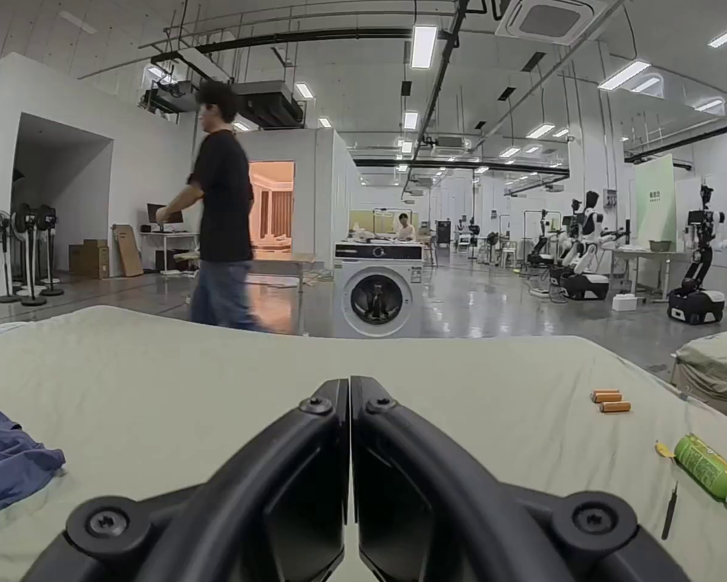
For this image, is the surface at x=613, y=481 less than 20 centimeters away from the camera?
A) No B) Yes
A

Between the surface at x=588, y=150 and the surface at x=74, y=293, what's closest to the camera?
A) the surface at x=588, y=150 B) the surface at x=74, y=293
B

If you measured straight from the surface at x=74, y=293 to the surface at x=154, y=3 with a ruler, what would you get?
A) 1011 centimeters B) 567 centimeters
B

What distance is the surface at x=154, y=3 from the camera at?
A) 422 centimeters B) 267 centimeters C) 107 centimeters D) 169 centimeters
A

